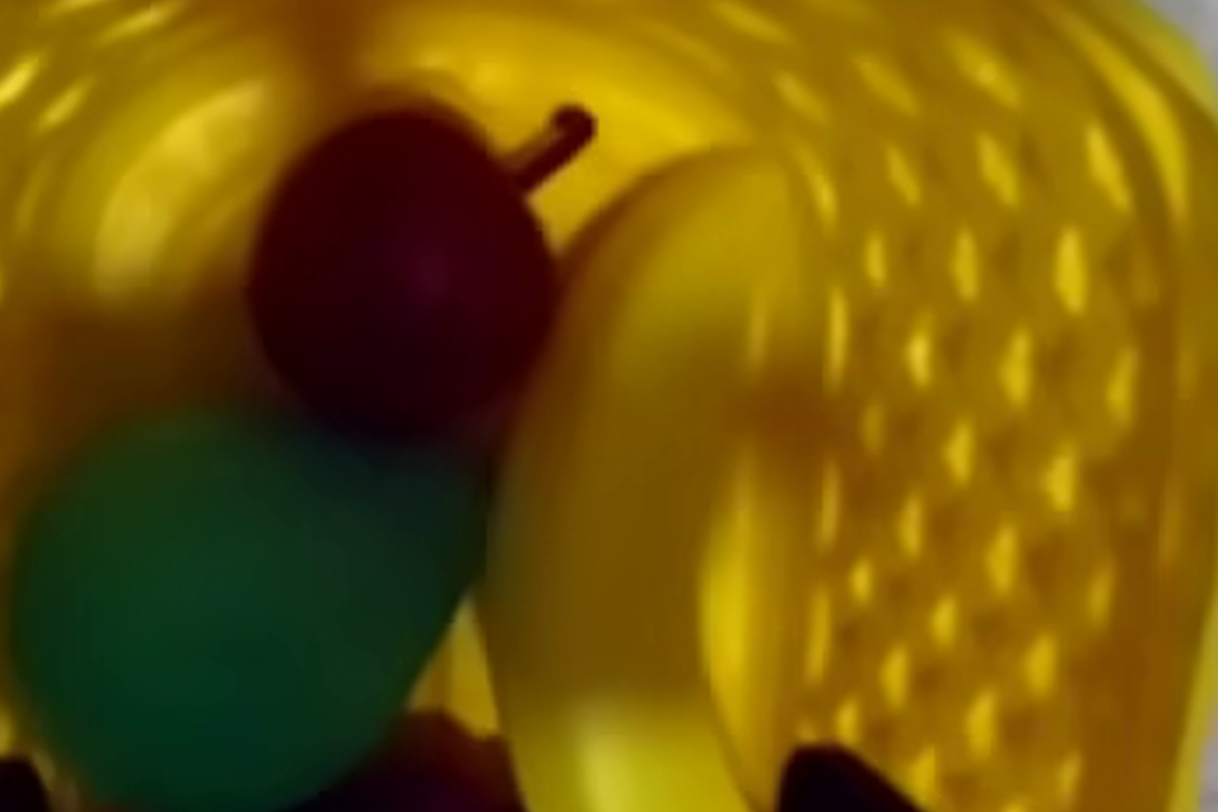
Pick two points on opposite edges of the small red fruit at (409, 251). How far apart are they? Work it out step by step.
Real size ~ 4.6 cm
Edge pixels: (372, 428), (440, 110)
Size in the image = sqrt((440 - 372)**2 + (428 - 110)**2) = 325 px
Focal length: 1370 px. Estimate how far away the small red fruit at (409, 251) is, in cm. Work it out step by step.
Depth = focal length * real size / size in the image = 1370 * 4.6 / 325 = 19.4 cm
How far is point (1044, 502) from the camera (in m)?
0.186
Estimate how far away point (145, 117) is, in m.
0.204
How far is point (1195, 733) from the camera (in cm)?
15.5
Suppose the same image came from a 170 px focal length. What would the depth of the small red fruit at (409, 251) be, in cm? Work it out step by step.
Depth = focal length * real size / size in the image = 170 * 4.6 / 325 = 2.4 cm
